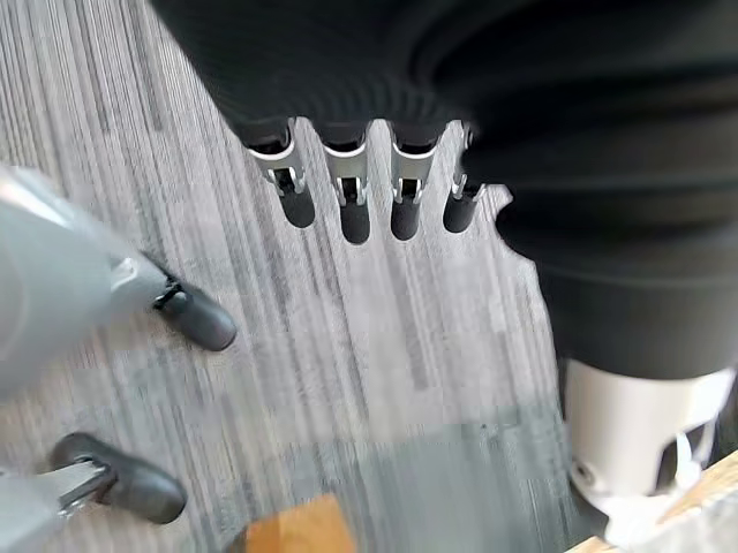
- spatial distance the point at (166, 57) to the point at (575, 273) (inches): 25.0
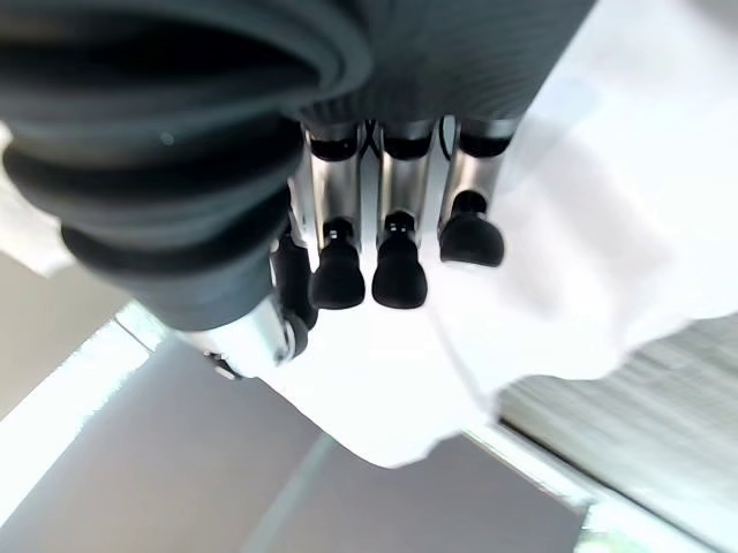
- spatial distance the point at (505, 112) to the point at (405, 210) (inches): 2.0
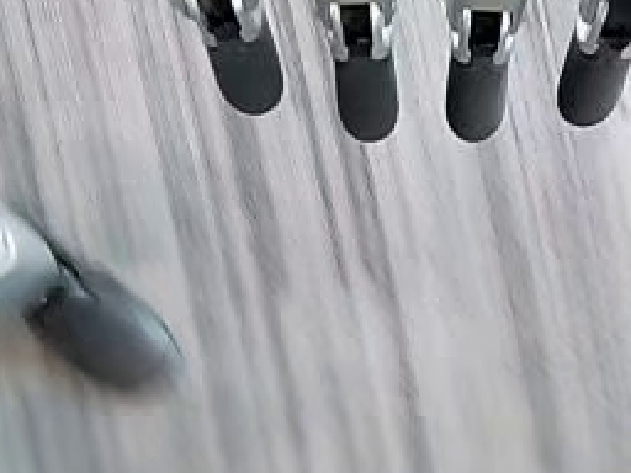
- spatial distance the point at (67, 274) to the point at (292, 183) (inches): 6.2
